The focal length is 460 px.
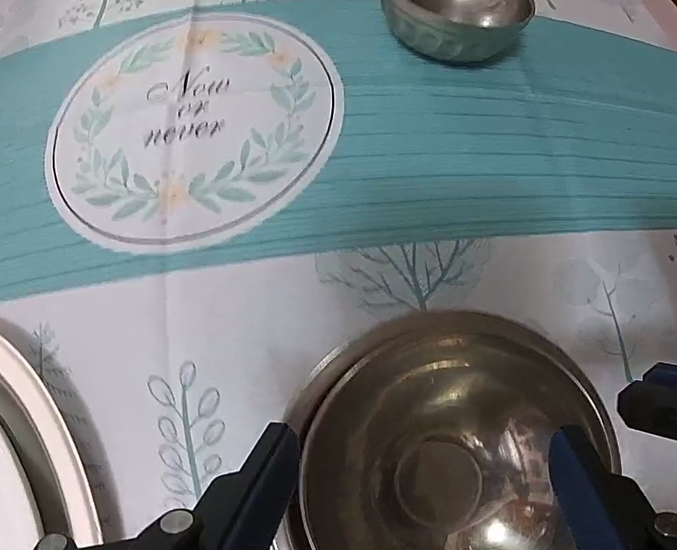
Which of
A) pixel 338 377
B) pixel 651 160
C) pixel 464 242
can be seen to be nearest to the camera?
pixel 338 377

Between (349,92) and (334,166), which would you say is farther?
(349,92)

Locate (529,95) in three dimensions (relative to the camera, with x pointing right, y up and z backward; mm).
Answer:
(138, 139, -308)

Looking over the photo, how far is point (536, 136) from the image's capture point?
29.2 cm

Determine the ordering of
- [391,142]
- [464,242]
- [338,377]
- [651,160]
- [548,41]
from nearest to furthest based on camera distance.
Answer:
1. [338,377]
2. [464,242]
3. [391,142]
4. [651,160]
5. [548,41]

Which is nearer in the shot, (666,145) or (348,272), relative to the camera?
(348,272)

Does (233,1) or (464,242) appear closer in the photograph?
(464,242)

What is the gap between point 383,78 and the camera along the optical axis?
11.73 inches

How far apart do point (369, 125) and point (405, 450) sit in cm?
19.9

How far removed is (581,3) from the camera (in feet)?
1.244

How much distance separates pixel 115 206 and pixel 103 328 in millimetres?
73

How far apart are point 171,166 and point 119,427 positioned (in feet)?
0.488

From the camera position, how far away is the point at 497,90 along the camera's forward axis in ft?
1.002

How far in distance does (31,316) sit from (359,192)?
20.4 centimetres

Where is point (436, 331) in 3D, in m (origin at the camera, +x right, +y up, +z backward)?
(0.037, -0.022, -0.173)

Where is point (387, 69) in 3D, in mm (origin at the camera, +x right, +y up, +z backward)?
(29, 146, -302)

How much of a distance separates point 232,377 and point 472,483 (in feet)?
0.403

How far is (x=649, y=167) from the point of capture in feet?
0.973

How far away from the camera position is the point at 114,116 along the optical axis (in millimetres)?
272

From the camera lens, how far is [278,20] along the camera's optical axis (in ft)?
1.032

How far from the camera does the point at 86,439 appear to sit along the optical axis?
0.200 m

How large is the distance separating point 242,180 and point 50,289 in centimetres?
13.0

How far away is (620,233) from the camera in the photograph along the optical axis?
0.883 feet
